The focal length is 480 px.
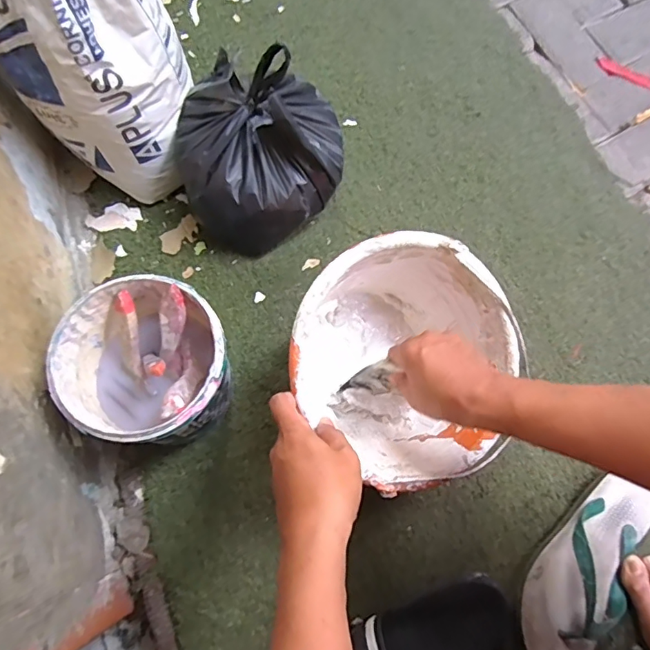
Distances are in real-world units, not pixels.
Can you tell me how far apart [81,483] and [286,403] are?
0.931ft

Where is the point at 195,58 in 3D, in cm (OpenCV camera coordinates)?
(-21.6, -44.4, 80.6)

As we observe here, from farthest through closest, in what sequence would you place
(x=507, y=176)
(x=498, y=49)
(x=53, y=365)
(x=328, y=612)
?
(x=498, y=49), (x=507, y=176), (x=53, y=365), (x=328, y=612)

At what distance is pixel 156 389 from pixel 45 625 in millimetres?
236

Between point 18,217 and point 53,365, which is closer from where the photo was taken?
point 53,365

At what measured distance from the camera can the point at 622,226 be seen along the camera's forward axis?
0.733 m

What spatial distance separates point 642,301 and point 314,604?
2.127ft

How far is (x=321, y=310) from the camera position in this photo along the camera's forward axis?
0.599 metres

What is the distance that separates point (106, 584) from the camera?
52.2 centimetres

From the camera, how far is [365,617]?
0.529 meters

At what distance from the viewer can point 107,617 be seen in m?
0.513

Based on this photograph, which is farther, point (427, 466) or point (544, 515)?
point (544, 515)

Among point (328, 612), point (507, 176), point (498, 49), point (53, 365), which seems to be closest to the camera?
point (328, 612)

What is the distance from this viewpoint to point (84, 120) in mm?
543

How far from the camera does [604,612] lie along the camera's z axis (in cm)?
55.6

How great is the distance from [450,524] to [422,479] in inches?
6.46

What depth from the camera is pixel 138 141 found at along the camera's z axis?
590 millimetres

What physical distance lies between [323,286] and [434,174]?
0.400m

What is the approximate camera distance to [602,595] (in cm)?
55.3

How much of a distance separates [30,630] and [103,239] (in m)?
0.480

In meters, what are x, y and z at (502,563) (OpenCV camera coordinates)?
(0.212, 0.285, 0.578)

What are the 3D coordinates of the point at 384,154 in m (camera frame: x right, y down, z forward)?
(0.093, -0.265, 0.749)
